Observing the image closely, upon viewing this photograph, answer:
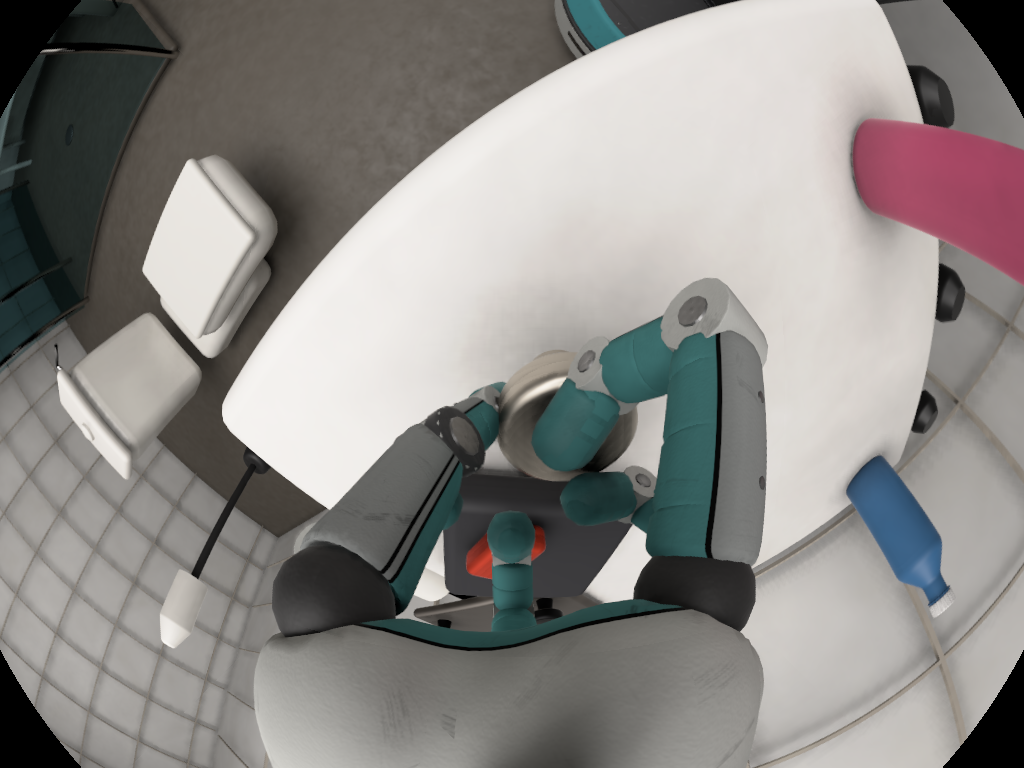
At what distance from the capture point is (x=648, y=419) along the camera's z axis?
0.20 m

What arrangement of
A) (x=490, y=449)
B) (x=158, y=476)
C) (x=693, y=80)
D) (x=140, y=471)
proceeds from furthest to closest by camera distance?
(x=158, y=476) → (x=140, y=471) → (x=490, y=449) → (x=693, y=80)

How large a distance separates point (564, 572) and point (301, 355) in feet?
0.78

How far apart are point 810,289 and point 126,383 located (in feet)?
5.07

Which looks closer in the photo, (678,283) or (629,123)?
(629,123)

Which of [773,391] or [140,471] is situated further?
[140,471]

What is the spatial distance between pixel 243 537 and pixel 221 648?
803 mm

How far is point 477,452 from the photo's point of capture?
8.5 centimetres

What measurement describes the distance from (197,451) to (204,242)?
1613 mm

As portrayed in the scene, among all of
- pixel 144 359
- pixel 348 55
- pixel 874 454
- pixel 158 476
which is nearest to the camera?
pixel 874 454

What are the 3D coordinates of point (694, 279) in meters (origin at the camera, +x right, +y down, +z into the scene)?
(0.089, -0.051, 0.149)

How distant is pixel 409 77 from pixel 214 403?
1.63 meters

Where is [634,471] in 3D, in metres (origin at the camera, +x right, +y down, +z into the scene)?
(0.045, 0.032, 0.121)

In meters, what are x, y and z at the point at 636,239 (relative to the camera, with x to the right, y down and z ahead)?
(0.055, -0.064, 0.139)

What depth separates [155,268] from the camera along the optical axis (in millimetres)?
596

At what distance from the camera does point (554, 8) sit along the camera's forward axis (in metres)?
0.56

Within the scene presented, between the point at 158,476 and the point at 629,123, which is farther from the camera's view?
the point at 158,476

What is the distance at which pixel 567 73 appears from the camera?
10.3 cm

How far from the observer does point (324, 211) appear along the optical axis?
34.79 inches

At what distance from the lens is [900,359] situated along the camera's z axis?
6.96 inches

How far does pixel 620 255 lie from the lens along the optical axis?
14.3 cm

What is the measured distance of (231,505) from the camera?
2.562ft

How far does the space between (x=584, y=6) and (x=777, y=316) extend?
84.9cm
